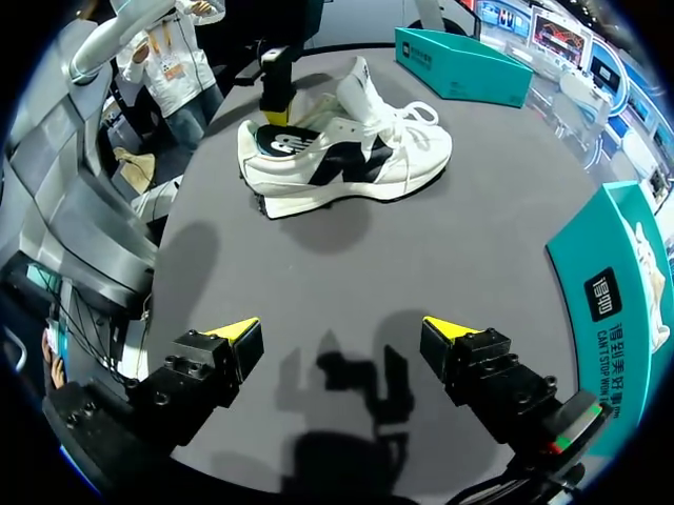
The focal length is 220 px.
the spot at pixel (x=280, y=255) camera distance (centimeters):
26.6
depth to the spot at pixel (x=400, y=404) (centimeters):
17.1
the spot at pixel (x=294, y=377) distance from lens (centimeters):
19.5
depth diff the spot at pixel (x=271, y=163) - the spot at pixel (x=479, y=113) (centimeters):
-16.6
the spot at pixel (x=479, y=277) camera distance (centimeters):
22.2
